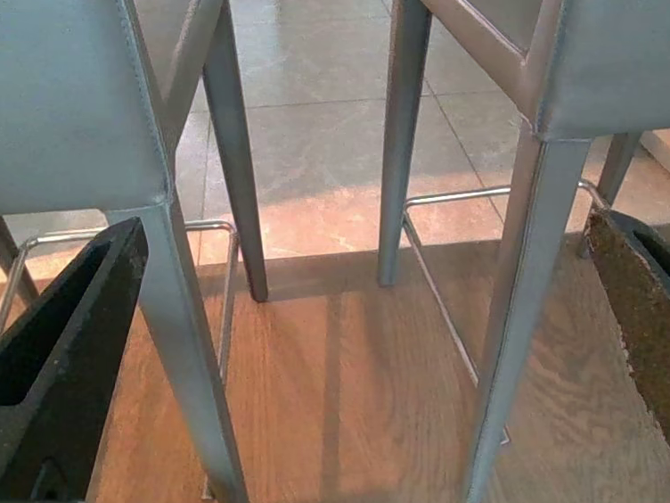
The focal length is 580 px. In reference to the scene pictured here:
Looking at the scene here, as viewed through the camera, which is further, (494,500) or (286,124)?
(286,124)

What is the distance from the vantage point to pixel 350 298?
1.004 meters

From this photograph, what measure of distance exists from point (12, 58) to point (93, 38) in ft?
0.134

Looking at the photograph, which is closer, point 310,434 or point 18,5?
point 18,5

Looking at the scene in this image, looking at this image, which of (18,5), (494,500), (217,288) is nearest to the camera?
(18,5)

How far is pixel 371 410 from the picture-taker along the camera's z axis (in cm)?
83.9

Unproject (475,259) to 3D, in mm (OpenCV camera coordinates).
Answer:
(262, 15, 1067)

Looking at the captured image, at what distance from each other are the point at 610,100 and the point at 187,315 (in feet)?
1.081

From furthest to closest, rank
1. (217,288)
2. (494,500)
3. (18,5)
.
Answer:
(217,288), (494,500), (18,5)

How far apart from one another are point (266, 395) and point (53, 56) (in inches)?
26.20

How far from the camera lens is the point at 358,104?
148.2 cm

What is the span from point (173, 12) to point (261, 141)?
91.3 cm

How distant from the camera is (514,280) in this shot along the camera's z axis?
1.631 ft

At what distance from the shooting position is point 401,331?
3.107ft

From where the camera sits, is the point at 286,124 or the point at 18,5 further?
the point at 286,124

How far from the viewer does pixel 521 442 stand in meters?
0.797

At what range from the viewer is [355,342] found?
3.055 ft

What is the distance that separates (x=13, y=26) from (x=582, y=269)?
99.7 cm

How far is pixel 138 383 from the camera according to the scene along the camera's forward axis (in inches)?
34.10

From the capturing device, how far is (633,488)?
0.744 metres

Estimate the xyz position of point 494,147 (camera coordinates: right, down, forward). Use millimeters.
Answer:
(370, -239, 1327)

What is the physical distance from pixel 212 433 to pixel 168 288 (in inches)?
7.29

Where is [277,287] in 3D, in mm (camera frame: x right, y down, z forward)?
(-102, 66, 1027)
